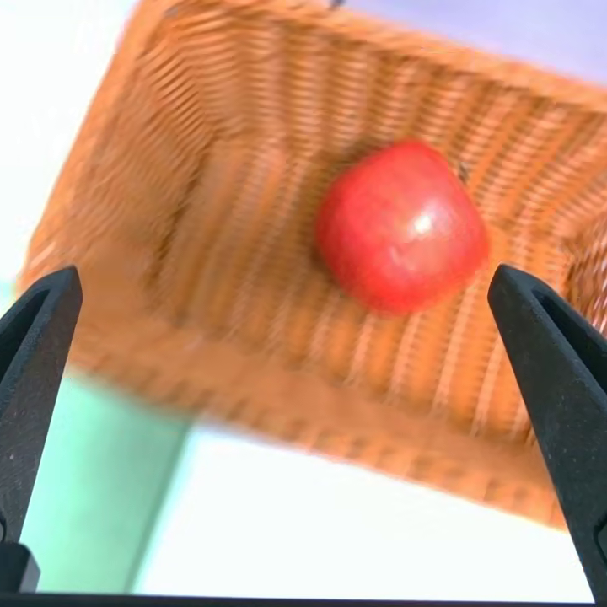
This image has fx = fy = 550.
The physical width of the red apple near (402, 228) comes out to 7.5 cm.
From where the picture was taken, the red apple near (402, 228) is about 25.8 cm away.
